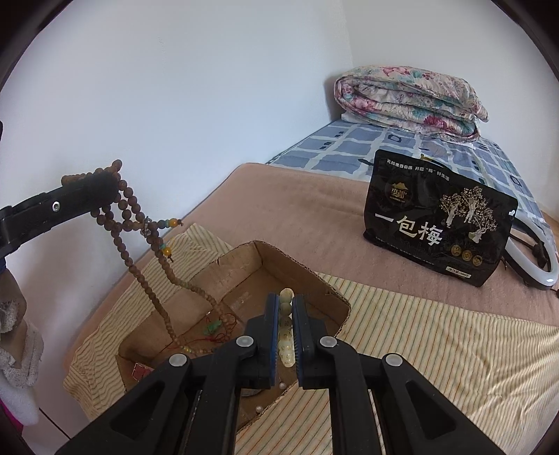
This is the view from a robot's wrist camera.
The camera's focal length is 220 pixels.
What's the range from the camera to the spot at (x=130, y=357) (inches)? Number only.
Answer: 8.1
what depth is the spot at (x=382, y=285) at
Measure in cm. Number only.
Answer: 27.7
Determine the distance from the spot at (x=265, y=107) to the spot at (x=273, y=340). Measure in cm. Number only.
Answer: 69.3
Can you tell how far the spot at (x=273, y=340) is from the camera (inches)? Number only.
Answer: 3.2
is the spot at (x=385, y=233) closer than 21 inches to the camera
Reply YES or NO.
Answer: YES
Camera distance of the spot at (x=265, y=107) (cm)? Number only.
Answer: 58.9
